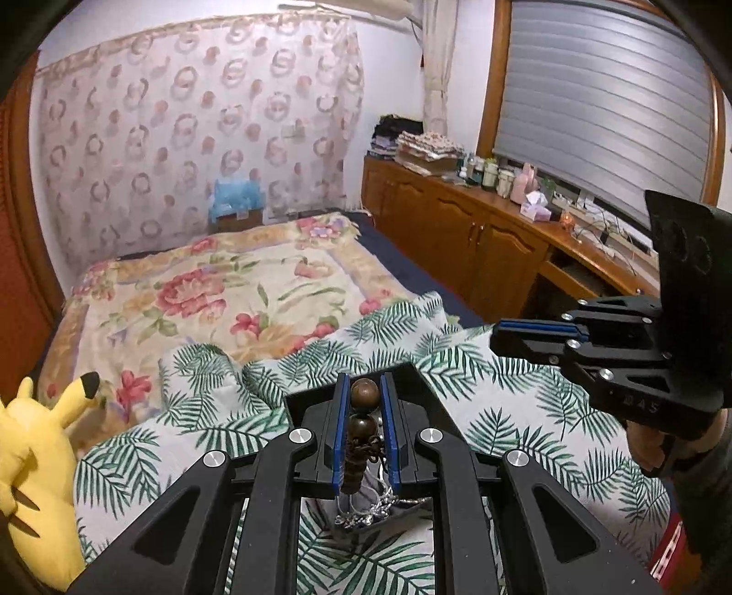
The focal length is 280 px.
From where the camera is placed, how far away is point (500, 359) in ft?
1.174

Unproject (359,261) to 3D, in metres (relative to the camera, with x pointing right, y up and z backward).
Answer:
(-0.025, 0.196, -1.092)

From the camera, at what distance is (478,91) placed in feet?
4.379

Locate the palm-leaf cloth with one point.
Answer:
(512, 412)

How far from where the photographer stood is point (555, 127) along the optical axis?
107.8 centimetres

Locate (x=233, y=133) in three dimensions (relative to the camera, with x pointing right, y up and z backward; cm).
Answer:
(-84.2, 112.8, -137.9)

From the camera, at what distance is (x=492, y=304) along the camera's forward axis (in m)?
1.350

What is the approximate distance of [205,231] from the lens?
5.407 feet

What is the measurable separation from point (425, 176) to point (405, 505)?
5.465 feet

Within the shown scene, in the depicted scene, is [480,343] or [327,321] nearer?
[480,343]

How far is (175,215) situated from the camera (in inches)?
57.58

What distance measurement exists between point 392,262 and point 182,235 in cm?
145.9

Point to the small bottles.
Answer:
(494, 176)

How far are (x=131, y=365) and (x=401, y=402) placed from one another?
0.796 metres

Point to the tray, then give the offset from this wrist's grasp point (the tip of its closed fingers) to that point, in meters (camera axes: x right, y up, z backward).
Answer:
(366,521), offset (0.001, -0.134, -0.050)

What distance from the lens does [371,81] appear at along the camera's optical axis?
60.65 inches

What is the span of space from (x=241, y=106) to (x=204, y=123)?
0.838 ft

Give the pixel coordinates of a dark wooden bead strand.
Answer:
[363,393]

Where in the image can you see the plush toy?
(27, 462)

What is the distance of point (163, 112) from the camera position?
1020mm

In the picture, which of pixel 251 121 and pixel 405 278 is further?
pixel 251 121

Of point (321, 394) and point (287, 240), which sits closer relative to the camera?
point (321, 394)
